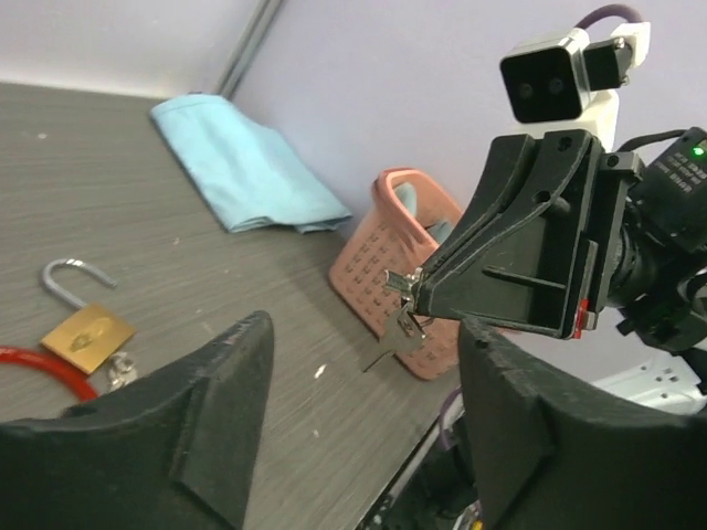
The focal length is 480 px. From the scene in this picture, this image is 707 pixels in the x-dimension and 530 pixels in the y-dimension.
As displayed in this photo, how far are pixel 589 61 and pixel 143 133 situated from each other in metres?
0.676

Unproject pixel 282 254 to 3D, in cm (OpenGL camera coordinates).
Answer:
(-10.8, 1.6, -73.4)

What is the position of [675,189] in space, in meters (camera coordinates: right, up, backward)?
(0.181, 0.043, -0.260)

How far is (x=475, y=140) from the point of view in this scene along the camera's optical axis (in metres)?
0.754

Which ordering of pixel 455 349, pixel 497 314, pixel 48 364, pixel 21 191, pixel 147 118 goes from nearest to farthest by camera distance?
1. pixel 497 314
2. pixel 48 364
3. pixel 21 191
4. pixel 455 349
5. pixel 147 118

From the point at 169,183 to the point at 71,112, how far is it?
0.537ft

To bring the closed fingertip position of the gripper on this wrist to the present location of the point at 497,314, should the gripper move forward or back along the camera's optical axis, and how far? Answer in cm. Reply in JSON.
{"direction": "forward", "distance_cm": 6.4}

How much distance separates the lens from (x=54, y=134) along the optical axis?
0.626 m

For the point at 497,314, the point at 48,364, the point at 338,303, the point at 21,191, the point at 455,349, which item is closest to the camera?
the point at 497,314

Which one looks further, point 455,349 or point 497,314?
point 455,349

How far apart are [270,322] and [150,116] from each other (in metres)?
0.751

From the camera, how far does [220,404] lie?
98 millimetres

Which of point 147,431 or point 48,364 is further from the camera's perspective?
point 48,364

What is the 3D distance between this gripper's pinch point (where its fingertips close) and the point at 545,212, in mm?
123

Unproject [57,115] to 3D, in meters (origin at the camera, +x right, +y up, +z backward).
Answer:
(-0.398, 0.202, -0.655)

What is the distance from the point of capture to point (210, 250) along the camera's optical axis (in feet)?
2.110

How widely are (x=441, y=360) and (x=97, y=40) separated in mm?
692

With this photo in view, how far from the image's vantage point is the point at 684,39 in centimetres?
59.5

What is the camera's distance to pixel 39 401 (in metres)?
0.393

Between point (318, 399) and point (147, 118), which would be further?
point (147, 118)

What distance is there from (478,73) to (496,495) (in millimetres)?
736

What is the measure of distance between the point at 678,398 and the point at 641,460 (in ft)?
1.731

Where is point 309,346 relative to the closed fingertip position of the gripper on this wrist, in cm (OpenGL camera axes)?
(-6.0, -8.7, -47.6)

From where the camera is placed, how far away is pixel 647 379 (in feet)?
1.612

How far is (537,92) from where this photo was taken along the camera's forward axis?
0.256 metres

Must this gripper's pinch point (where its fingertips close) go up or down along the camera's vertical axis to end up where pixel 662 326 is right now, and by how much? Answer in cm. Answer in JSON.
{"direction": "down", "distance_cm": 2.2}

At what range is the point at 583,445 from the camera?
2.37 inches
